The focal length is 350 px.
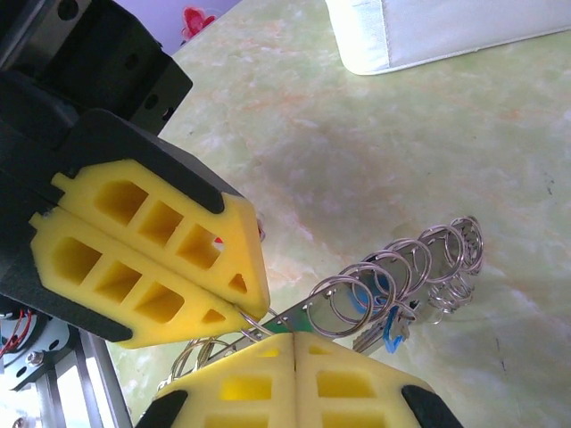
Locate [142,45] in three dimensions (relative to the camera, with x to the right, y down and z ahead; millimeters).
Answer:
(-47, -55, 111)

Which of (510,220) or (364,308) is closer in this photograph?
(364,308)

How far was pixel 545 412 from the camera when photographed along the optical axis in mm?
180

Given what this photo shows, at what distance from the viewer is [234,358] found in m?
0.076

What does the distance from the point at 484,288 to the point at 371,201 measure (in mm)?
100

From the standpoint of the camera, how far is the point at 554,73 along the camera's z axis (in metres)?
0.279

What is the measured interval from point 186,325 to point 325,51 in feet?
1.233

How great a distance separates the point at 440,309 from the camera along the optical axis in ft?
0.700

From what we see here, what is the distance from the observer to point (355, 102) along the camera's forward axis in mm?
338

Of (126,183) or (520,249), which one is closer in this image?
(126,183)

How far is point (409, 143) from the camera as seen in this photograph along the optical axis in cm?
29.3

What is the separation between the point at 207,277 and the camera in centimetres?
9.8

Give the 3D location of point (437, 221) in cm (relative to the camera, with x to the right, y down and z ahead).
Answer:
(10.8, 0.5, 25.1)

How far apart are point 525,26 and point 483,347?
268 mm

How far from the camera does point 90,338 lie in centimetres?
30.6

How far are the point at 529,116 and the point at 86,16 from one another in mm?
298

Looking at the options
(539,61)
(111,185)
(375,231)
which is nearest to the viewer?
(111,185)

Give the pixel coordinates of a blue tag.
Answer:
(388, 341)
